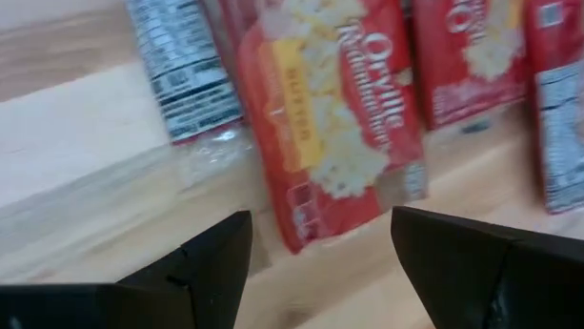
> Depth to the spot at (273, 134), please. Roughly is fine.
About 6 inches from the camera.
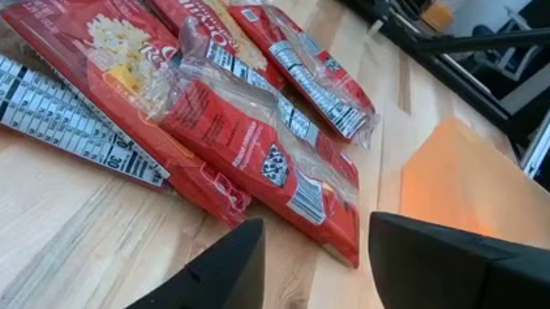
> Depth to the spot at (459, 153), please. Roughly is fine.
About 14 inches from the camera.
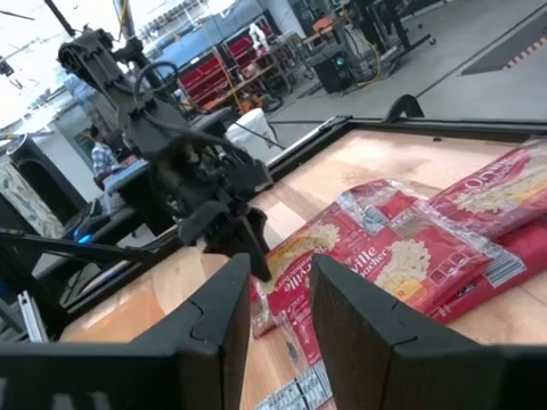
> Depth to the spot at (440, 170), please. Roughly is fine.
About 22 inches from the camera.
